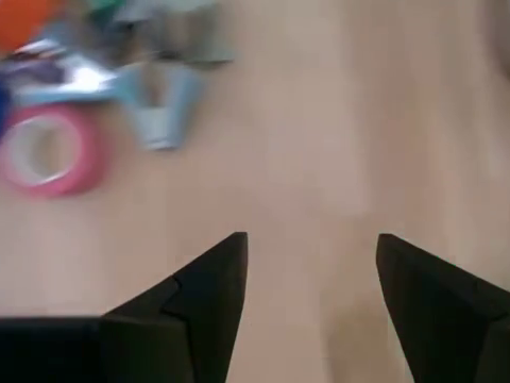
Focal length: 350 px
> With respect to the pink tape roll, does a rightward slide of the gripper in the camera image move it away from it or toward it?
away from it
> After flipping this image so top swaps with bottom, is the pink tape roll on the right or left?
left
